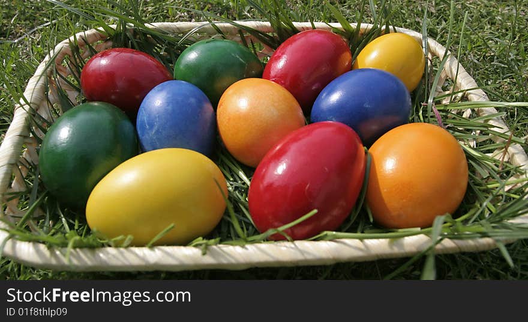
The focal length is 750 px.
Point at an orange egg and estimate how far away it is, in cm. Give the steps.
Location: (416, 176)
Edge pixels: (382, 225), (446, 130)
Span in pixels = sqrt((446 - 382)^2 + (225 - 130)^2) = 115 px
Actual span: about 4.9 cm
Depth = focal length * actual span / span in pixels = 750 * 4.9 / 115 = 32.0 cm
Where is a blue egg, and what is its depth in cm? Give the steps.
Location: (365, 103)
Edge pixels: (314, 103), (410, 103)
Span in pixels = 410 - 314 = 96 px
Actual span: about 4.5 cm
Depth = focal length * actual span / span in pixels = 750 * 4.5 / 96 = 35.2 cm
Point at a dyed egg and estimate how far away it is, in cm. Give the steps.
Location: (159, 197)
Edge pixels: (86, 209), (225, 187)
Span in pixels = sqrt((225 - 86)^2 + (209 - 187)^2) = 141 px
Actual span: about 6.0 cm
Depth = focal length * actual span / span in pixels = 750 * 6.0 / 141 = 31.9 cm
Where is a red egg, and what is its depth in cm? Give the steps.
Location: (308, 180)
Edge pixels: (257, 227), (356, 134)
Span in pixels = sqrt((356 - 257)^2 + (227 - 134)^2) = 136 px
Actual span: about 5.7 cm
Depth = focal length * actual span / span in pixels = 750 * 5.7 / 136 = 31.4 cm
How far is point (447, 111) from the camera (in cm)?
38.9
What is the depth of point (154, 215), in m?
0.31
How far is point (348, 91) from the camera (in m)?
0.35
